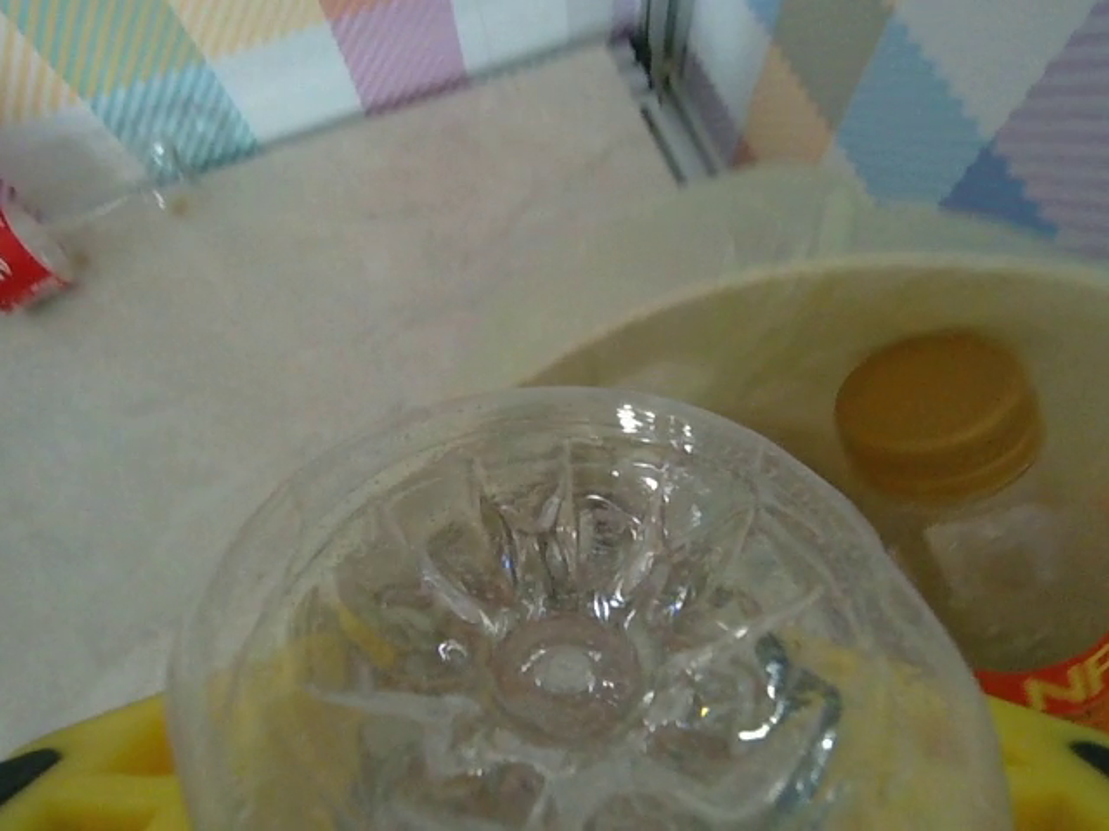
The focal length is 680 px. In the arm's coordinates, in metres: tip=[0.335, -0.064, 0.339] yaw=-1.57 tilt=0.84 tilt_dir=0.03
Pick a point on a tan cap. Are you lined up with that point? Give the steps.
Tan cap: pixel (938, 414)
Where the gripper would land if lowered vertically: (573, 687)
Error right in the image ≈ 0.084 m
Error up in the image ≈ 0.055 m
Image right, in the arm's axes = (cos(yaw), sin(yaw)) = (cos(-1.57), sin(-1.57)) = (0.001, -1.000)
Image up, in the arm's axes = (-sin(yaw), cos(yaw)) = (1.000, 0.001)
Move = error right × image right + error up × image up = 0.084 × (0.001, -1.000) + 0.055 × (1.000, 0.001) = (0.055, -0.084) m
Target = tip + move = (0.335, -0.064) + (0.055, -0.084) = (0.390, -0.148) m
Distance to move = √(0.055² + (-0.084)²) = 0.100 m
Lined up (within 0.02 m)? 0.100 ≥ 0.02, so no
